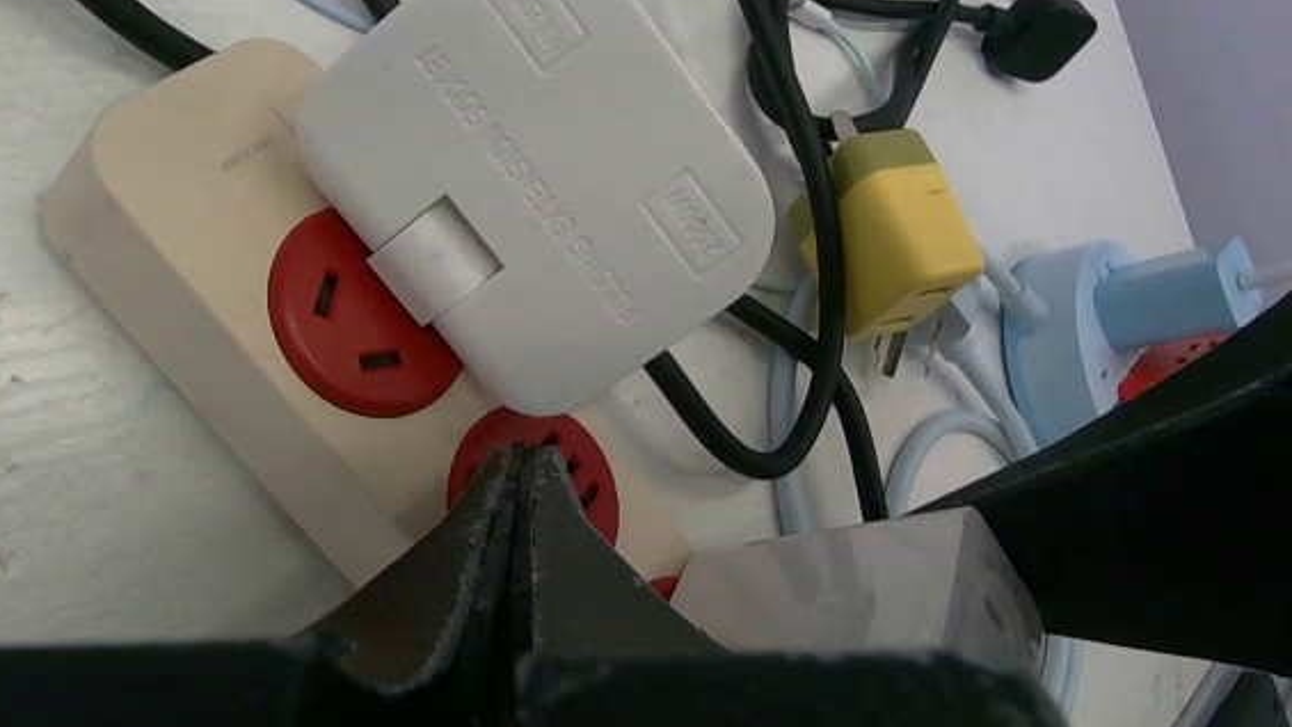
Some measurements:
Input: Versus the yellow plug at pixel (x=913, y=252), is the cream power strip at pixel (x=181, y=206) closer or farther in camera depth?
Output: closer
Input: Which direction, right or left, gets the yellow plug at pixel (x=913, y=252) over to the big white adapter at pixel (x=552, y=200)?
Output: left
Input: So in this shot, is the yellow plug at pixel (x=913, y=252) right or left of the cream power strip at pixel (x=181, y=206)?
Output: right
